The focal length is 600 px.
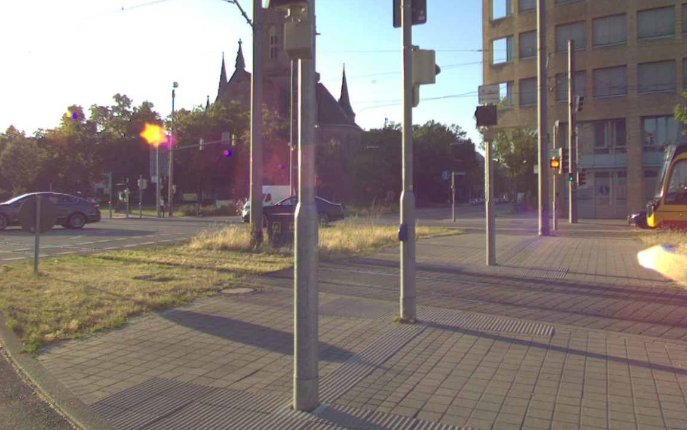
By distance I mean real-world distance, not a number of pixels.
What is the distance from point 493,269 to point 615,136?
40.9 m

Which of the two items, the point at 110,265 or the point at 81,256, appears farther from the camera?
the point at 81,256

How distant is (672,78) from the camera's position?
38.9m

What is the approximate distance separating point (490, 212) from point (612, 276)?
1539 inches

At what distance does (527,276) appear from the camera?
9722mm

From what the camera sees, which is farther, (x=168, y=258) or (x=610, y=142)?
(x=610, y=142)

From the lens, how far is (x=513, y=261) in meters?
11.5

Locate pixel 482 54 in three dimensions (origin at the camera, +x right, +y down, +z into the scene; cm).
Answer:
(1123, -1266, 4758)

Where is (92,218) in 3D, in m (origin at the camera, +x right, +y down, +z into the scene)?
(-10.46, 0.12, 24.74)

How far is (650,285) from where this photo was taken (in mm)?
8700

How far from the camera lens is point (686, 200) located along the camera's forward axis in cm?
2086

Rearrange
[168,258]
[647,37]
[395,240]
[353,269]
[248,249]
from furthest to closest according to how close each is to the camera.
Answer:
1. [647,37]
2. [395,240]
3. [248,249]
4. [168,258]
5. [353,269]

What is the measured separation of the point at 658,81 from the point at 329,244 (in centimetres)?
3433

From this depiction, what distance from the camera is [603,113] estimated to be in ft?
135

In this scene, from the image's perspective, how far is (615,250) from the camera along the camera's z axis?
13.3 meters

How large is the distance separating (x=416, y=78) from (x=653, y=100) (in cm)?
3869

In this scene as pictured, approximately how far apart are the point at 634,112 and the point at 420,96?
1528 inches

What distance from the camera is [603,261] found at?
1136 cm

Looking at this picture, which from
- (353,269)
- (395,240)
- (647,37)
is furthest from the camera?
(647,37)

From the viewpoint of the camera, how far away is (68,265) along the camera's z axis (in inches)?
438

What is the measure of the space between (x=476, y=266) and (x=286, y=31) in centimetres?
835

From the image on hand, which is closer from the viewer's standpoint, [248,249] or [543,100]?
[248,249]

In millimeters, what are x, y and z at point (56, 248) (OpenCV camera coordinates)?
(-7681, 862, 15944)
